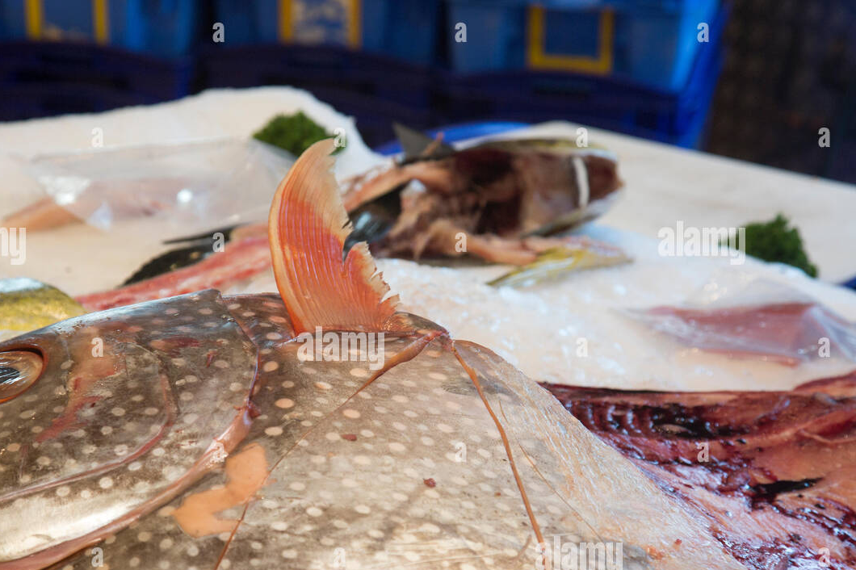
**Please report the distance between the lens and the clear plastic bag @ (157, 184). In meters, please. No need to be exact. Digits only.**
1.6

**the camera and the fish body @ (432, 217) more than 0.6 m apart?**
yes

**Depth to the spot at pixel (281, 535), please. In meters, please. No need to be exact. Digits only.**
0.9

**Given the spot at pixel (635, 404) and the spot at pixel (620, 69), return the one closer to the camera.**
spot at pixel (635, 404)

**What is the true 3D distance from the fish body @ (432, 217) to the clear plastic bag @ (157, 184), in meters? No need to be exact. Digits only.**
0.3

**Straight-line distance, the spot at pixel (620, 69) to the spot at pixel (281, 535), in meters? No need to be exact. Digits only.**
1.3

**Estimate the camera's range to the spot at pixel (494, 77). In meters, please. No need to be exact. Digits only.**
2.1

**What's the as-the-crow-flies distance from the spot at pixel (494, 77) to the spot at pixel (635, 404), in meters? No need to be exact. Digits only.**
1.1

